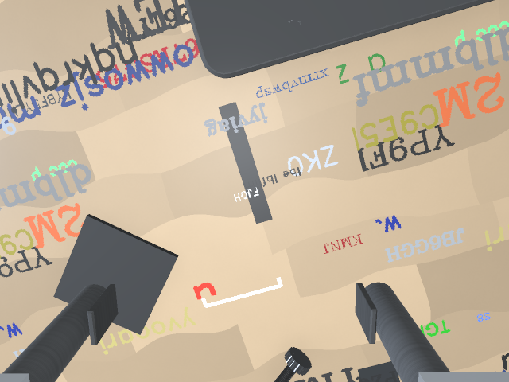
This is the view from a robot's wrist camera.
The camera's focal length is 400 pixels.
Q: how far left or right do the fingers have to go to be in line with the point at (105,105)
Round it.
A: left 6cm
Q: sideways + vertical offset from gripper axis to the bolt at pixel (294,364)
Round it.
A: right 3cm, down 6cm
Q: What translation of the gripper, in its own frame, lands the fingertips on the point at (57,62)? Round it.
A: left 9cm, up 9cm, forward 6cm
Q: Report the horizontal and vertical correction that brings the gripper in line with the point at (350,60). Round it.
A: right 5cm, up 9cm
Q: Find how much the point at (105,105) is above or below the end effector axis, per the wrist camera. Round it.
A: up 7cm
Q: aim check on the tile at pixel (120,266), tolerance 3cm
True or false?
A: false
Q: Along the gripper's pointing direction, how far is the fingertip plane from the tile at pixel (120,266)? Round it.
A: 5cm
